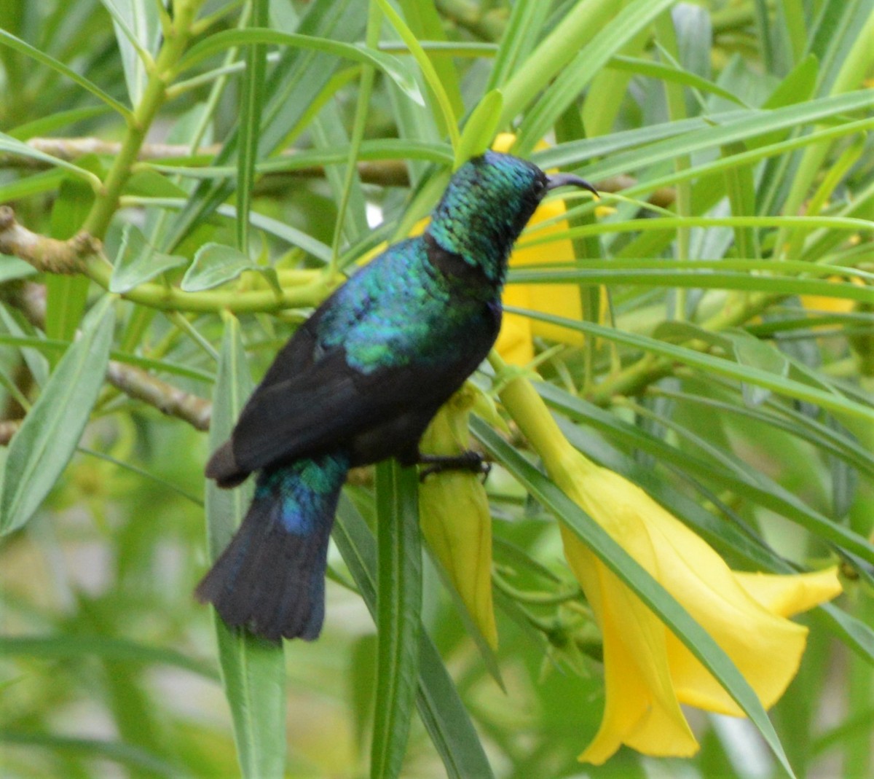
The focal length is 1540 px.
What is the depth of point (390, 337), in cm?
28.8
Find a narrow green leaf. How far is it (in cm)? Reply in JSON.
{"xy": [310, 44], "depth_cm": 27.9}
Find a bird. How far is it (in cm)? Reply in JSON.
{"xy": [363, 389], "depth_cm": 28.6}
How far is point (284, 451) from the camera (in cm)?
28.5
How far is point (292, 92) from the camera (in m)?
0.33
